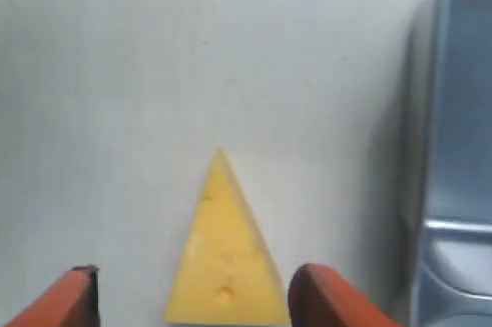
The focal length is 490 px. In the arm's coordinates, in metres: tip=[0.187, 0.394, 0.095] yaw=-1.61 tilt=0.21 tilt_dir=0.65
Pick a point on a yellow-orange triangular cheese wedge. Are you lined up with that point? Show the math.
Yellow-orange triangular cheese wedge: at (220, 262)
Spot straight below the gripper: (224, 214)
Gap right in the image: about -0.001 m
Gap up in the image: about -0.018 m
Image right, in the arm's axes = (cos(yaw), sin(yaw)) = (cos(-1.61), sin(-1.61)) = (-0.039, -0.999)
Image up, in the arm's axes = (-sin(yaw), cos(yaw)) = (0.999, -0.039)
Move = gap right * image right + gap up * image up = -0.001 * (-0.039, -0.999) + (-0.018) * (0.999, -0.039) = (-0.018, 0.002) m
Goal = tip + move = (0.187, 0.394) + (-0.018, 0.002) = (0.169, 0.396) m
Distance to move = sqrt((-0.018)^2 + 0.002^2) = 0.018 m
Lined up (within 0.02 m)? 0.018 < 0.02, so yes
